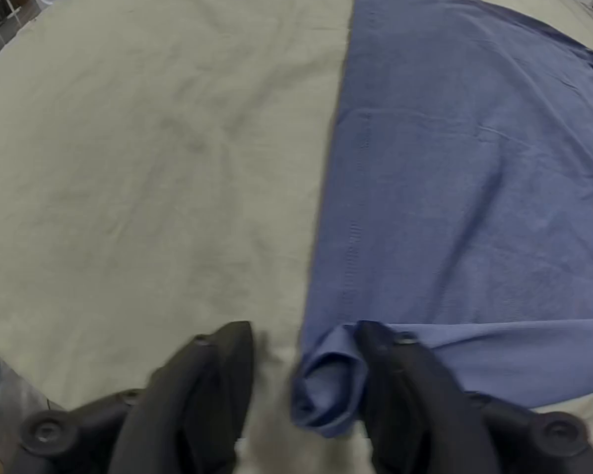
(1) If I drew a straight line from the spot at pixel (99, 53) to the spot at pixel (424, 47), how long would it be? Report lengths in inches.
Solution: 12.7 inches.
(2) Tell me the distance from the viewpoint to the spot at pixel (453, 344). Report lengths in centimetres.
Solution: 12.2 centimetres.
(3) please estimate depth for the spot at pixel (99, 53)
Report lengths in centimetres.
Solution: 20.5 centimetres.
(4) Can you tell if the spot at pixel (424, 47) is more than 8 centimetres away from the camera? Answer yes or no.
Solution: Yes.
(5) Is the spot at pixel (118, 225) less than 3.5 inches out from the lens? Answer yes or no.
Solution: No.
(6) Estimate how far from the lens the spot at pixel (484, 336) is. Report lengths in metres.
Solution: 0.120 metres.
